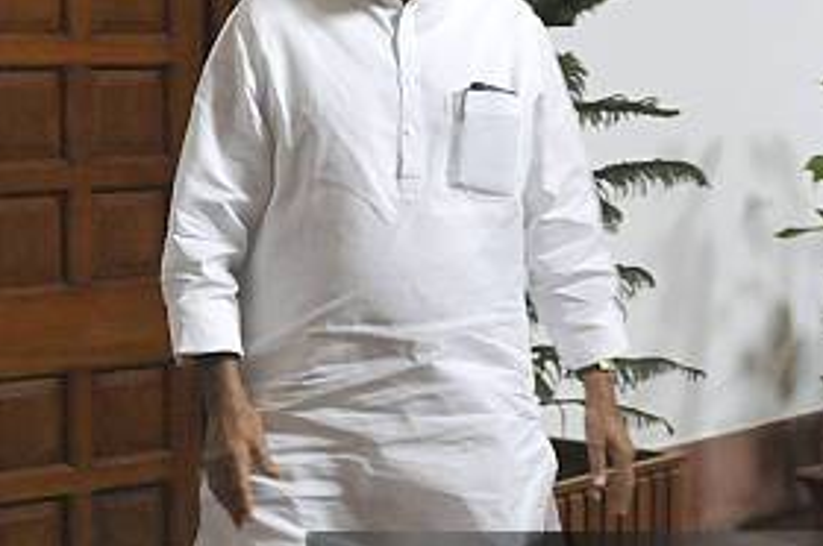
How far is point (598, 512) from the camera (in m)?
5.777
